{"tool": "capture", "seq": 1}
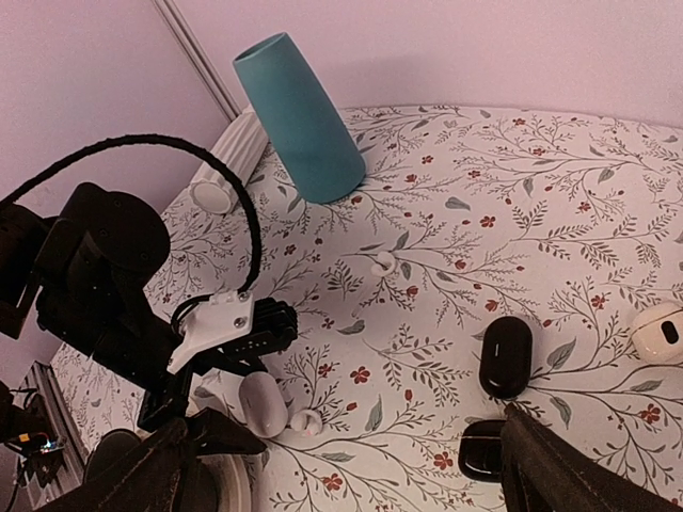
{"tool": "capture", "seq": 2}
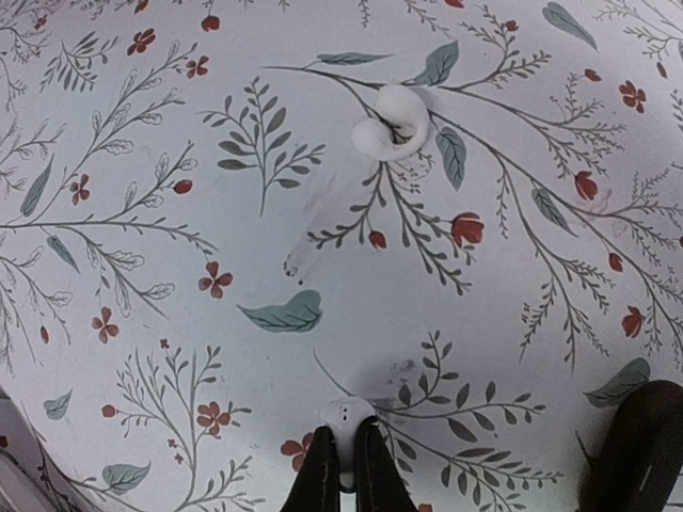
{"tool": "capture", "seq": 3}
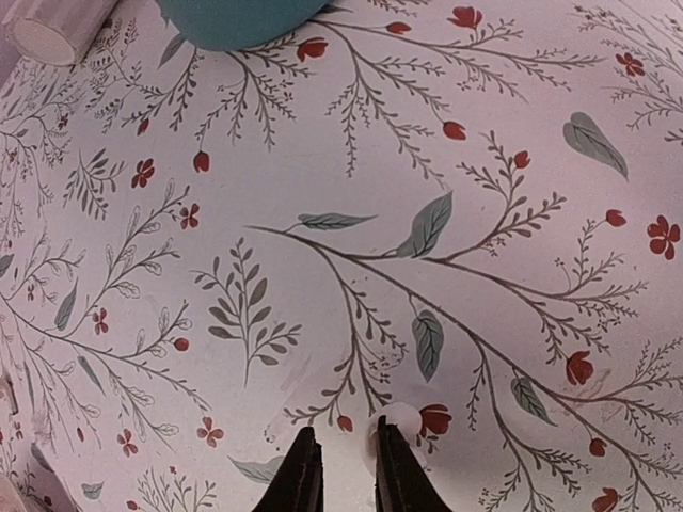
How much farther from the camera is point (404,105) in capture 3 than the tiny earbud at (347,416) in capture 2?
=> 4.4 centimetres
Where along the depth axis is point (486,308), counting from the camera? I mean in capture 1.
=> 29.8 centimetres
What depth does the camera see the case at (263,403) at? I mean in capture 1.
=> 29.5 centimetres
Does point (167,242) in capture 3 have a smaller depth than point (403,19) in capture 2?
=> Nope
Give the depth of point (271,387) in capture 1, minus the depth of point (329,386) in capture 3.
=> 18.7 centimetres
